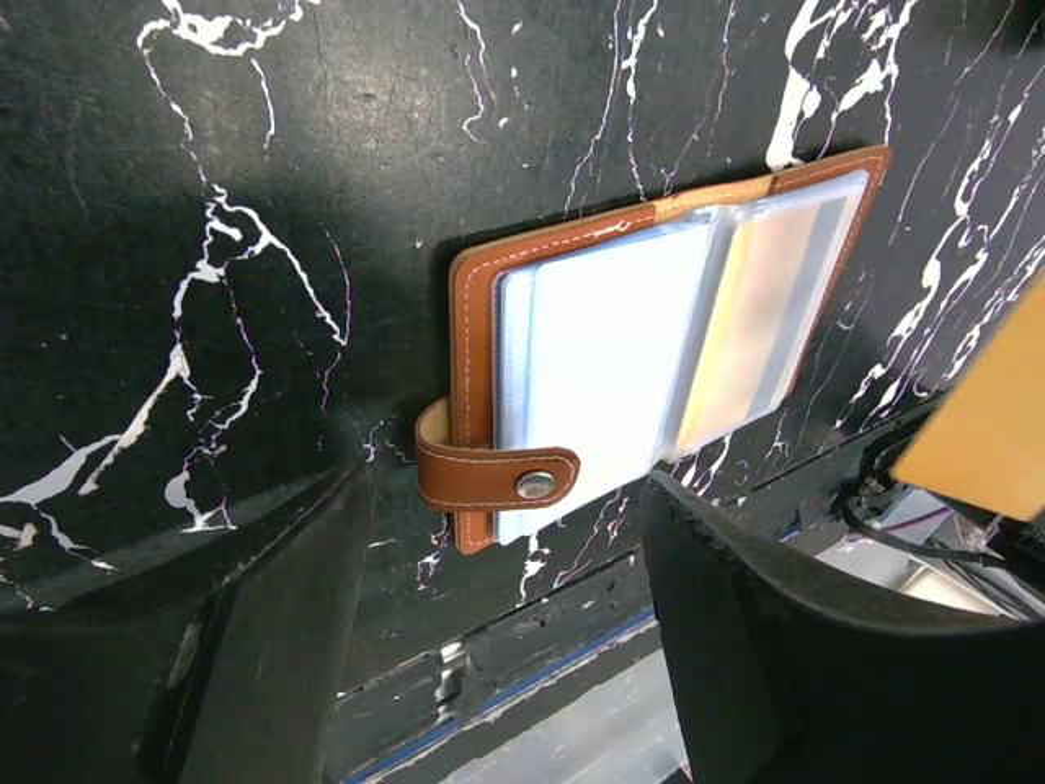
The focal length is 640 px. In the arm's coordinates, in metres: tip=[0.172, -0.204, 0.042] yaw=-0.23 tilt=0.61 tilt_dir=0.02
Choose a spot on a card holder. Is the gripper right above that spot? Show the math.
Card holder: at (474, 481)
Going straight down, the gripper lands at: (494, 468)
Offset right in the image ≈ -0.005 m
Offset up in the image ≈ -0.003 m
Image right, in the arm's axes = (cos(yaw), sin(yaw)) = (cos(-0.23), sin(-0.23)) = (0.974, -0.228)
Image up, in the arm's axes = (-sin(yaw), cos(yaw)) = (0.228, 0.974)
Move = offset right × image right + offset up × image up = -0.005 × (0.974, -0.228) + (-0.003) × (0.228, 0.974) = (-0.006, -0.002) m
New position = tip + move = (0.172, -0.204) + (-0.006, -0.002) = (0.166, -0.206) m
Length of the move = √((-0.006)² + (-0.002)²) = 0.006 m
Lined up (within 0.02 m)? 0.006 < 0.02, so yes
